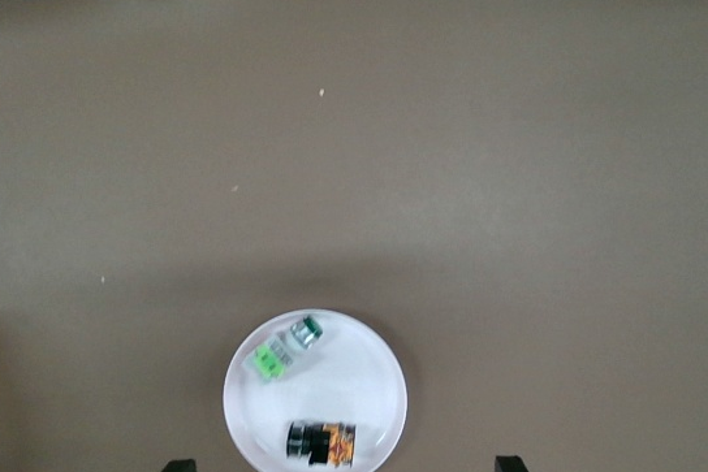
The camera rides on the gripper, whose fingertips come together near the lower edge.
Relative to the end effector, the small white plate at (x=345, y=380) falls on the left.
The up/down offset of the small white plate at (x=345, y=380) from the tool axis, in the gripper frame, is 3.1 inches down.
